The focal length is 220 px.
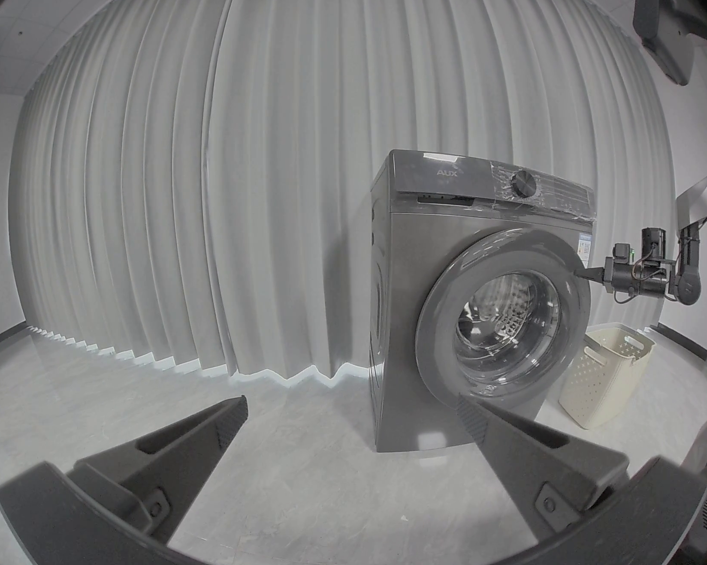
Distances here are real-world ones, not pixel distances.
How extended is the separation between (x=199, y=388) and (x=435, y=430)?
101.2cm

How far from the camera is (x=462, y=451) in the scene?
0.58 meters

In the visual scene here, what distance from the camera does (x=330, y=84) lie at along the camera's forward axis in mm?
675

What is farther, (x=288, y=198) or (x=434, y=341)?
(x=288, y=198)

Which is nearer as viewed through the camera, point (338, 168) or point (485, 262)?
point (485, 262)

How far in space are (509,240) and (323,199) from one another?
60.1 cm

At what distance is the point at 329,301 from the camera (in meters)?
0.88

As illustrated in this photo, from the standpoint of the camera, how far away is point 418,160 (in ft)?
1.26

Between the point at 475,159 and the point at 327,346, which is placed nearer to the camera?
the point at 475,159

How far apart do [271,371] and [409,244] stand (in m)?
0.93

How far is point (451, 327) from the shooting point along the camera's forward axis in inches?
17.66

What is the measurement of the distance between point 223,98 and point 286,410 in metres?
1.27

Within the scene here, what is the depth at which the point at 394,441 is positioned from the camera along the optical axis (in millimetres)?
577

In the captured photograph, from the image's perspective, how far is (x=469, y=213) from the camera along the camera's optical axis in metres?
0.41

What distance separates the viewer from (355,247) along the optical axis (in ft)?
2.87

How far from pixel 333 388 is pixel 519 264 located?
0.85 m

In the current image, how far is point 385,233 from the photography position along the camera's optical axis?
0.46 meters

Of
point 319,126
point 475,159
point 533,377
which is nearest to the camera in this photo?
point 475,159

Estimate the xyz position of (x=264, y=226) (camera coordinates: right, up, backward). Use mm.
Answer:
(-326, 206, -773)

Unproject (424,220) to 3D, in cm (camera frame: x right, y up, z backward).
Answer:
(13.7, 12.1, -41.3)

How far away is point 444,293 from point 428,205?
0.18m

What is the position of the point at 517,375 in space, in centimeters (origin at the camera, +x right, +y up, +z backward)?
(47.7, -26.6, -53.0)

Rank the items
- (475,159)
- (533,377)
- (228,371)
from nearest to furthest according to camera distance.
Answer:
(475,159) < (533,377) < (228,371)
